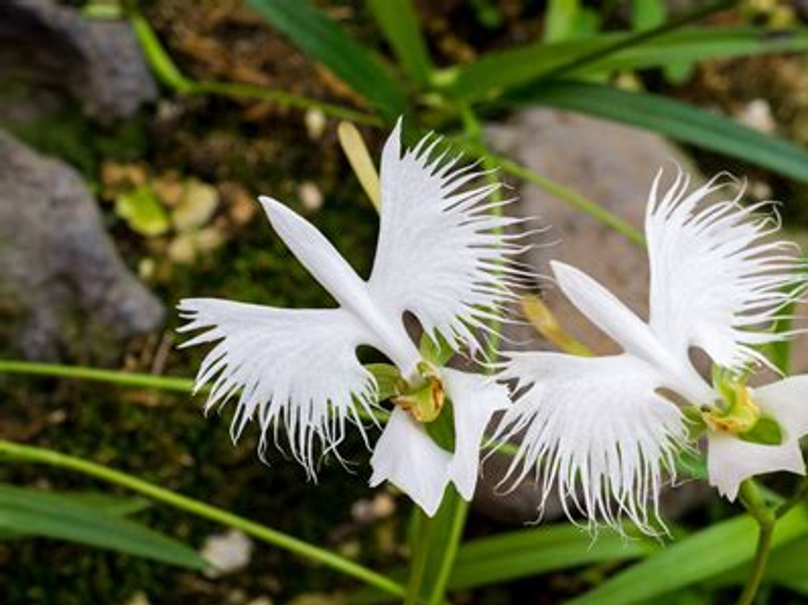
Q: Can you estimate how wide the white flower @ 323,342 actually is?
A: 3.1 cm
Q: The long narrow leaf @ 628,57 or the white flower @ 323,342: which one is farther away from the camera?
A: the long narrow leaf
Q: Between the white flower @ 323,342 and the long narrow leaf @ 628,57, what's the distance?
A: 9.6 cm
